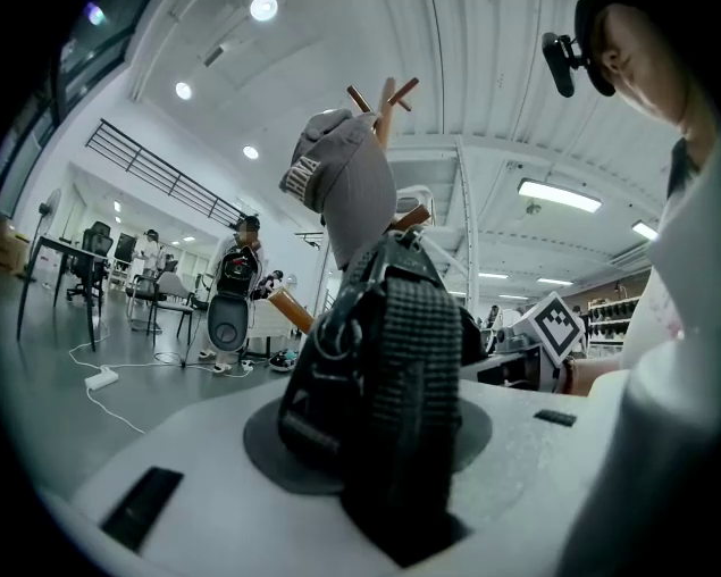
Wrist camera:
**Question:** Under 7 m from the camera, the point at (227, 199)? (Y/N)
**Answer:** Y

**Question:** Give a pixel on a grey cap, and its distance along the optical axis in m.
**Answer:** (346, 181), 0.15 m

